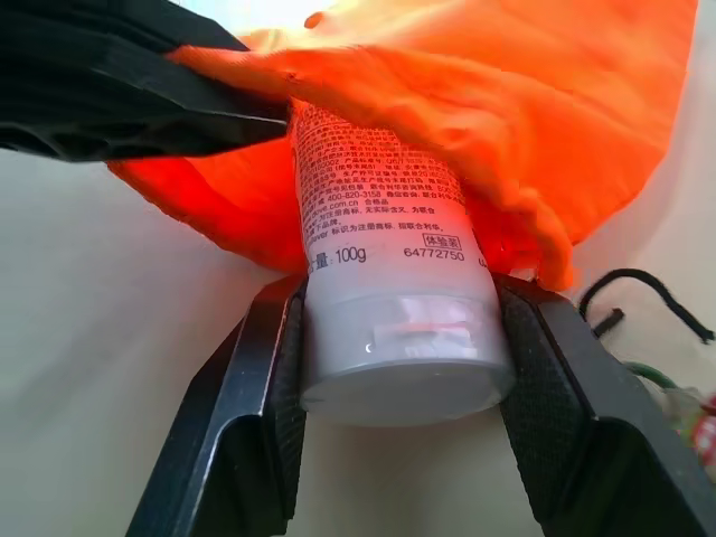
The surface at (429,76) has a depth from the camera of 7.8 centimeters.
The direct distance between the surface at (584,66) and the surface at (332,167) works out to 8.6 centimeters.
The Euclidean distance from the surface at (429,76) to the surface at (321,264) measures 3.8 centimeters.
The surface at (584,66) is at a depth of 12.5 centimeters.
Looking through the camera, the surface at (321,264) is about 8.1 centimeters away.
The depth of the surface at (331,275) is 7.8 centimeters.
